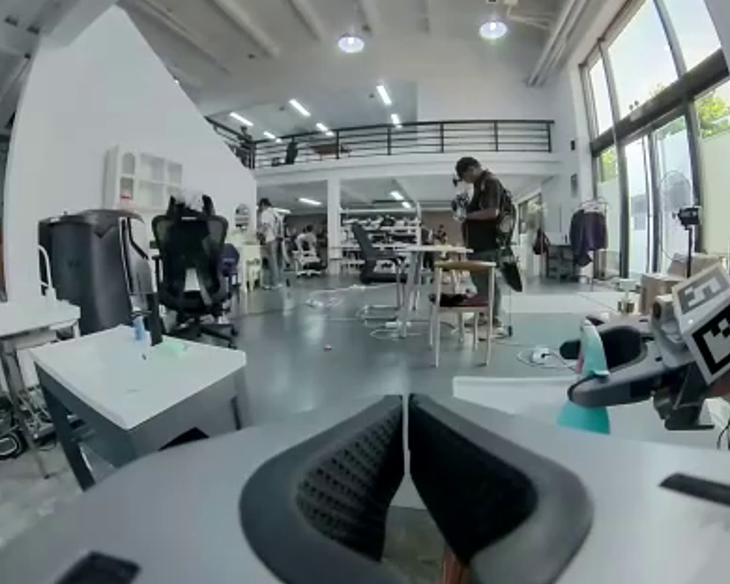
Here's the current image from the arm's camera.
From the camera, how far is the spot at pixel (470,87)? approx. 5.46 metres
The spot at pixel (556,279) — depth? approx. 5.03 metres
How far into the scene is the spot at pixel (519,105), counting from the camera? approx. 5.26 metres
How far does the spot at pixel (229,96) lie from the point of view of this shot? approx. 7.04 metres
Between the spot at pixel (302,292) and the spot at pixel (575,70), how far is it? approx. 7.13 metres
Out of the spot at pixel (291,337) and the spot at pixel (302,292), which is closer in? the spot at pixel (291,337)
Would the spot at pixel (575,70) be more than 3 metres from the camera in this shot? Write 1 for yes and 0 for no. 1
